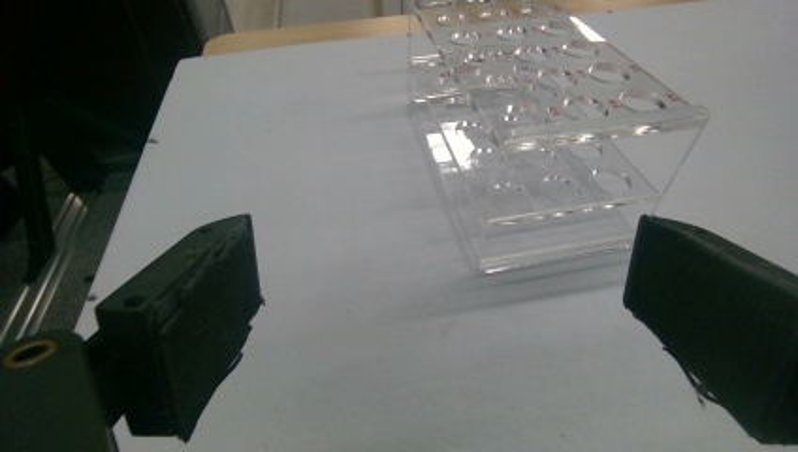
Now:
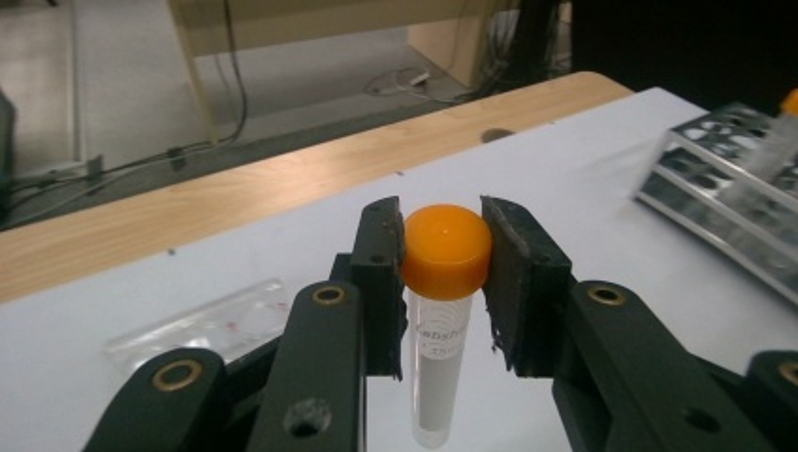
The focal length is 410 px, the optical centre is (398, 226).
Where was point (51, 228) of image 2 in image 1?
[315, 28]
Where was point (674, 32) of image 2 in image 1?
out of view
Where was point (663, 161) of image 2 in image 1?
out of view
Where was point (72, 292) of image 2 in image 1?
[340, 46]
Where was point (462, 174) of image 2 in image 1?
[675, 17]
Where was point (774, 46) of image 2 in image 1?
out of view
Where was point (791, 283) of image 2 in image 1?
out of view
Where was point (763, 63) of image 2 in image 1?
out of view
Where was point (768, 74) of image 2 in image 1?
out of view
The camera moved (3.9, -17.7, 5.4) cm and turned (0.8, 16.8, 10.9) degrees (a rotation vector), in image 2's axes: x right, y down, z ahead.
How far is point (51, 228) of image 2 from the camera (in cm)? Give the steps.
Same point in image 1: (315, 28)
Lens distortion: small
Corrected for the turn = (315, 28) rotated by (-0.8, -16.8, -10.9) degrees = (137, 44)
Disparity in y = 44 - 228 = -184 px
Pixels from centre = 44 - 226 = -182 px
Depth = (focal length * move down - pixels from centre * move ahead) / disparity = (410 * (-17.7) - (-182) * 5.4) / (-184) = (-7257 - (-982.8)) / (-184) = -6274.2 / (-184) = 34.1 cm
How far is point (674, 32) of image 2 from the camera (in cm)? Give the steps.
Same point in image 1: out of view, so can't triangulate
Depth ≈ 104.4 cm
